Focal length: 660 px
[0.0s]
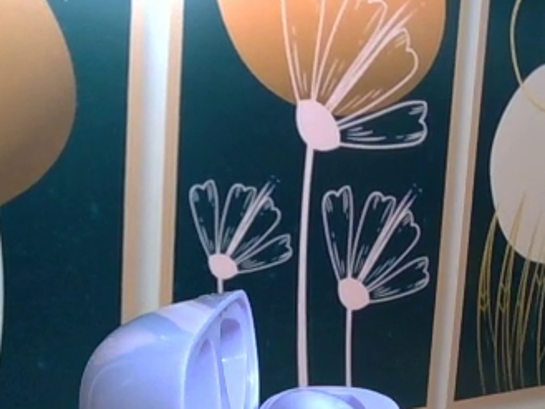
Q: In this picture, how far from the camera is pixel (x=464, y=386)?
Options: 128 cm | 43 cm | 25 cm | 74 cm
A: 74 cm
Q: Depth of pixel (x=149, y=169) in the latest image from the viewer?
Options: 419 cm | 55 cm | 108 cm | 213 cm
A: 55 cm
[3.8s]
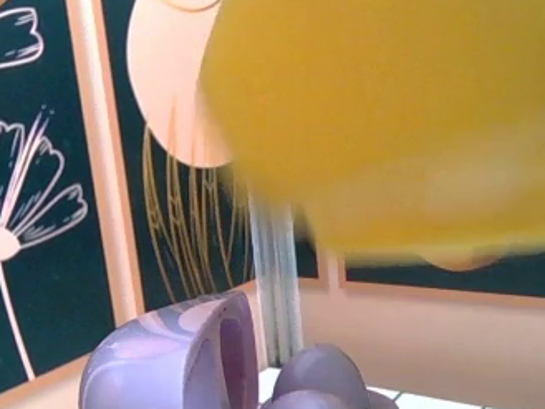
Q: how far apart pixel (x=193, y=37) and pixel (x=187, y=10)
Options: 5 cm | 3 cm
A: 3 cm
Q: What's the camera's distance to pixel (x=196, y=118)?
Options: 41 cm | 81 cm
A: 81 cm
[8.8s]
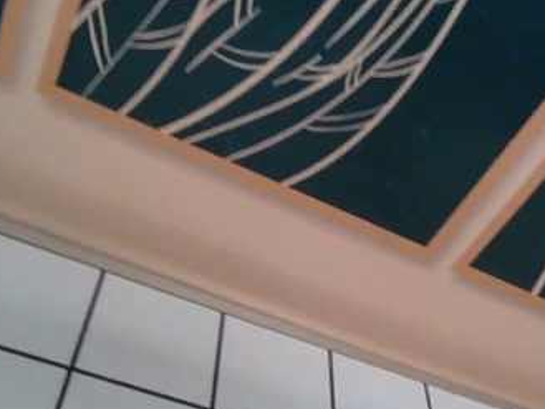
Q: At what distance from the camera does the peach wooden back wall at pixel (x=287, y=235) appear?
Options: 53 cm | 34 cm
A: 53 cm
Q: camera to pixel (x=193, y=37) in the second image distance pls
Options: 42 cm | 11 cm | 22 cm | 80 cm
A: 80 cm
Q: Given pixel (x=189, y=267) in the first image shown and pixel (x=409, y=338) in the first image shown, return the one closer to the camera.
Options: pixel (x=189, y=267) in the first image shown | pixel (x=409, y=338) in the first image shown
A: pixel (x=189, y=267) in the first image shown
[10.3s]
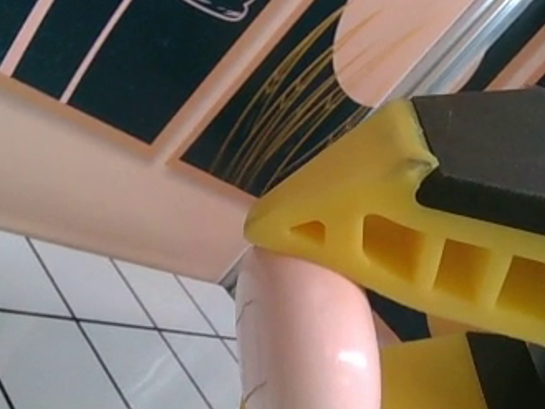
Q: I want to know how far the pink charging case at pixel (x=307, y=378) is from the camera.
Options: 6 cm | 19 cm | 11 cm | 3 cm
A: 11 cm
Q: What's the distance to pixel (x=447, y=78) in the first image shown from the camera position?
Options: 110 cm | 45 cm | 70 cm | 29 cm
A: 70 cm
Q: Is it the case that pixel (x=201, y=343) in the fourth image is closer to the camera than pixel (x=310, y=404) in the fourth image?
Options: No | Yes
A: No
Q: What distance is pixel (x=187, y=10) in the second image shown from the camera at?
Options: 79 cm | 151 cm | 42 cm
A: 79 cm
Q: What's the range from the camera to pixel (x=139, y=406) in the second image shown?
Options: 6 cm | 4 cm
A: 6 cm
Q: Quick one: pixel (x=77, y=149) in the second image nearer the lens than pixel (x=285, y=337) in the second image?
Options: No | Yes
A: Yes
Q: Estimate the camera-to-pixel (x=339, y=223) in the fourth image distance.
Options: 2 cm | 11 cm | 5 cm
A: 11 cm
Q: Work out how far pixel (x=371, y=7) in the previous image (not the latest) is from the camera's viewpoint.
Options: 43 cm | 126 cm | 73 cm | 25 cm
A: 43 cm
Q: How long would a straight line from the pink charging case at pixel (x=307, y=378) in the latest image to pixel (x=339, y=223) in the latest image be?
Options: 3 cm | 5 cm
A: 3 cm
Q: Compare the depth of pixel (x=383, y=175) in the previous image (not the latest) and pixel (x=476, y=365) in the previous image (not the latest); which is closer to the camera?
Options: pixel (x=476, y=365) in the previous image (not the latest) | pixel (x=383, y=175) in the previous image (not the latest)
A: pixel (x=383, y=175) in the previous image (not the latest)
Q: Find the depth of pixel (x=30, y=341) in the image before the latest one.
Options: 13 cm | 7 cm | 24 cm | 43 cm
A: 43 cm
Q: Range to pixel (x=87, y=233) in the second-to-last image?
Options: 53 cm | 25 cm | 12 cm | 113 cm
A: 53 cm
